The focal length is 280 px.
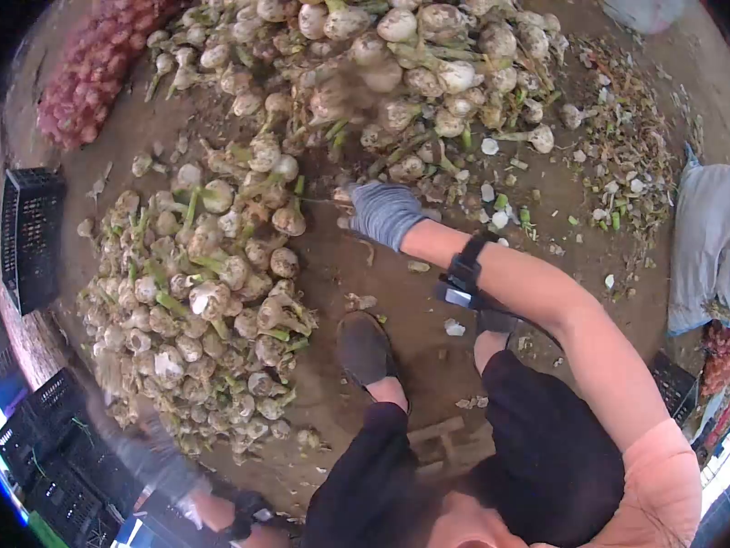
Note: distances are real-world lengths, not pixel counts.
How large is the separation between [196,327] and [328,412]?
14.49 inches

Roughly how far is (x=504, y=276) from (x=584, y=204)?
363 millimetres

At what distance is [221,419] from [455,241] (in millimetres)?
616

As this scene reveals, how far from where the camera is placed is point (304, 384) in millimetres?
588

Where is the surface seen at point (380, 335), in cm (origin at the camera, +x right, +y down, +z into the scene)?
(2.9, 11.4, 50.8)

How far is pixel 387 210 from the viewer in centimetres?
35.1

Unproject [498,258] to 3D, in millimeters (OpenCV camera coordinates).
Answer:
(146, -17, 283)

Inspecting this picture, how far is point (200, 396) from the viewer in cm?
48.2

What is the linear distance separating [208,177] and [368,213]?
350 millimetres

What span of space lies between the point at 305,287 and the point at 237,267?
5.82 inches

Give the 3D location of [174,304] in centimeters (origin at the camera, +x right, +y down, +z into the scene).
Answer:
(-29.7, 4.6, 36.2)

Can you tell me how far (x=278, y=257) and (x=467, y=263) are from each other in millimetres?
308

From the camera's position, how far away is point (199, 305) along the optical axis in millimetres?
362

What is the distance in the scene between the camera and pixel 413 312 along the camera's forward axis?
520 millimetres

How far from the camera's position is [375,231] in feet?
1.190

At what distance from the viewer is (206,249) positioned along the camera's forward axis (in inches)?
15.85

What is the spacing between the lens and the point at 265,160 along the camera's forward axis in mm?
389

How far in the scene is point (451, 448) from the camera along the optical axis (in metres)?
0.533
